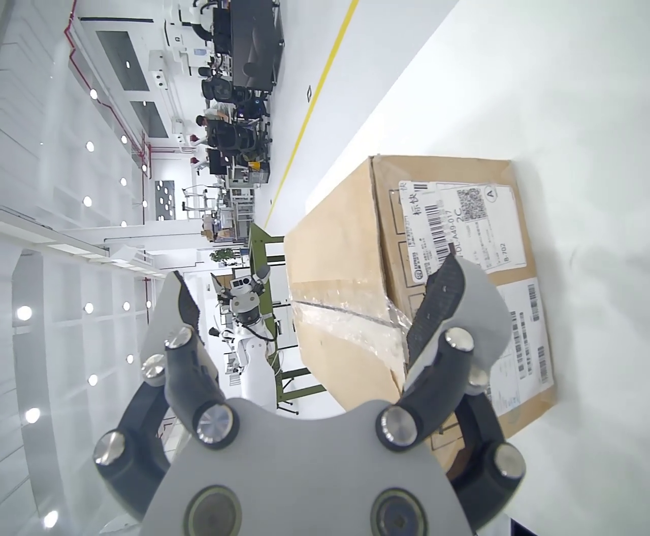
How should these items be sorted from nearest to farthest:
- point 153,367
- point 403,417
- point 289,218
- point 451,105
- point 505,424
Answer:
point 403,417, point 153,367, point 505,424, point 451,105, point 289,218

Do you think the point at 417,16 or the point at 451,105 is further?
the point at 417,16

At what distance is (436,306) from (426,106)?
32.4 centimetres

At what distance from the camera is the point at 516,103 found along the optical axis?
0.21m

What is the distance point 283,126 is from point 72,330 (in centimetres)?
522.1

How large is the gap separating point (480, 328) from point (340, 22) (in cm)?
232.7

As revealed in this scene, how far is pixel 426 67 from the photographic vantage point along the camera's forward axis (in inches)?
11.51

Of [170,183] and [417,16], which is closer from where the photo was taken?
[417,16]

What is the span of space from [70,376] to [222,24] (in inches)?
241.35

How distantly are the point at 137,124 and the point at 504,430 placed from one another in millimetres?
8248

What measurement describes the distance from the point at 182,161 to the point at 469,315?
7.65 meters

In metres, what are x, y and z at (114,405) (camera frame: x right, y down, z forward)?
(-4.558, 3.224, 4.989)

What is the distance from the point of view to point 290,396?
91.5 centimetres

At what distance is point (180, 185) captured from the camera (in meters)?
6.28

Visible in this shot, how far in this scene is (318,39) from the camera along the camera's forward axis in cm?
199.7

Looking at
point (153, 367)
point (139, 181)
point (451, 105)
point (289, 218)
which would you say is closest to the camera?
point (153, 367)

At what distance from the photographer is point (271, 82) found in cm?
339.5

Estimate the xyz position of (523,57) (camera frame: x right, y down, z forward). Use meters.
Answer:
(0.182, -0.182, 0.192)

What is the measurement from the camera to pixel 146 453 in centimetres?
6.1

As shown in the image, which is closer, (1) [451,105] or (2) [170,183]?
(1) [451,105]

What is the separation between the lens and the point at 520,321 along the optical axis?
0.19 metres

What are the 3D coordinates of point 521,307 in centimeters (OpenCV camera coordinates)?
(16.8, 4.0, 19.3)

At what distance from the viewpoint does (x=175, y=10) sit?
277.2 cm
